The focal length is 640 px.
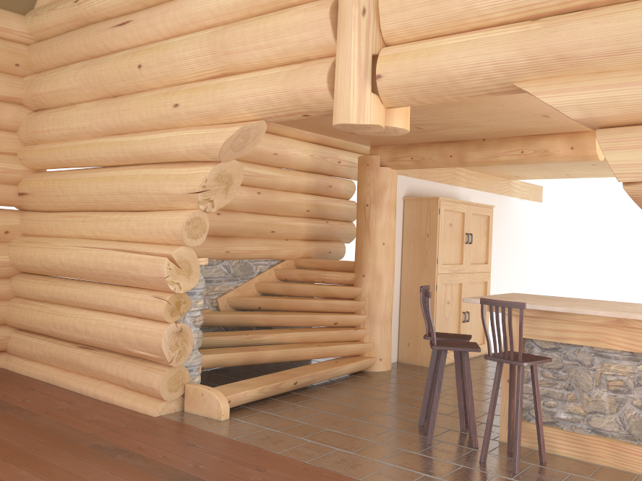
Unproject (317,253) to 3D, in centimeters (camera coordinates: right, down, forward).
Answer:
(-5, 20, 971)

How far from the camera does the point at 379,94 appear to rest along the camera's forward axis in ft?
15.7

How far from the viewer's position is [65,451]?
199 inches

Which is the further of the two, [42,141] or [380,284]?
[380,284]

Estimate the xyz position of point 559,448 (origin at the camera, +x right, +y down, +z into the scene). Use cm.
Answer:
(201, 176, 538)

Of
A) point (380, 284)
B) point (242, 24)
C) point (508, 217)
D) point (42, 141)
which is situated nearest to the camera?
point (242, 24)

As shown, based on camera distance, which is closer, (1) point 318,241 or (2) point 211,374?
(2) point 211,374

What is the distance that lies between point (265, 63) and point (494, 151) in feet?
10.9

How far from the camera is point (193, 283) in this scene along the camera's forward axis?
6321 millimetres

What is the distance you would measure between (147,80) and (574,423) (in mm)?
5121

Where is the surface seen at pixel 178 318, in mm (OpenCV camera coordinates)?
(-1379, 758, 6230)

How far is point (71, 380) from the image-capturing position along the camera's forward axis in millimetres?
7034

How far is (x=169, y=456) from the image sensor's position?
5.03 metres

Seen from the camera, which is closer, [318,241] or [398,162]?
[398,162]

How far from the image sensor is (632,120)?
3629 millimetres

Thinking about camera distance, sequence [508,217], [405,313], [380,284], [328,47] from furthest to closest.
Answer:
[508,217] > [405,313] > [380,284] > [328,47]

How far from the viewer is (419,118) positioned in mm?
6607

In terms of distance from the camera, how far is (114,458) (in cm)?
494

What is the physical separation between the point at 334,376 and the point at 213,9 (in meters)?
4.39

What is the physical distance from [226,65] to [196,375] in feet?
10.0

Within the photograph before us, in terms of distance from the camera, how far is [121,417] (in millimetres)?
6037

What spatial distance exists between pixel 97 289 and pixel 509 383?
4302 mm

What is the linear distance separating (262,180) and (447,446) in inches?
181
